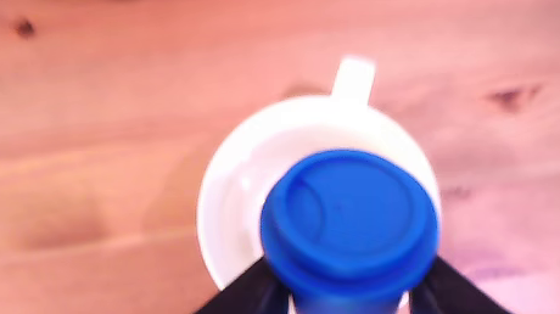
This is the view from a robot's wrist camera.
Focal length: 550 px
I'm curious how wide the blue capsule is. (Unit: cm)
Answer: around 2.9 cm
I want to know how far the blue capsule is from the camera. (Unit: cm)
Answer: around 9.5 cm
